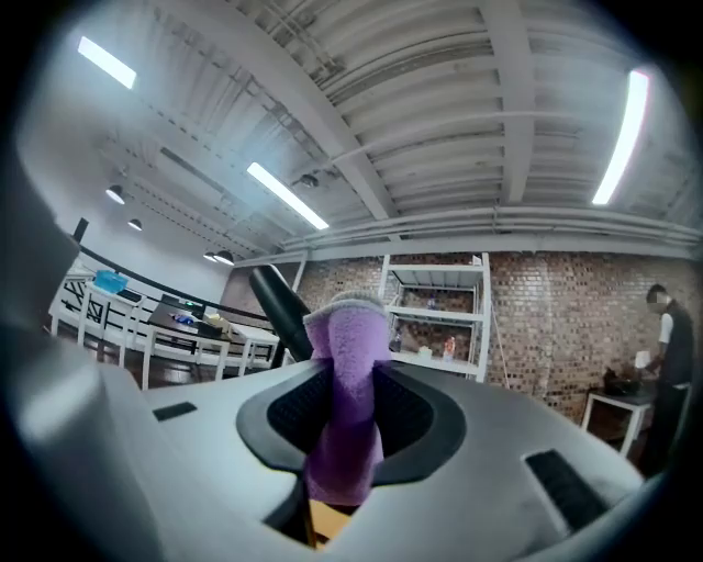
What distance is the point at (300, 193) from the camera at? Answer: 2.36 m
What depth would a depth sensor at the camera report for the point at (281, 284)? Answer: 0.18 m
The point at (216, 351) — depth? Answer: 2.21 m
In terms of distance to the camera, which is greater: the point at (294, 218) or the point at (426, 295)? Answer: the point at (294, 218)
What's the range from the camera to the point at (412, 332)? Answer: 1.82 m
What's the distance to the point at (233, 159) from the camera position? Answer: 1.80 m
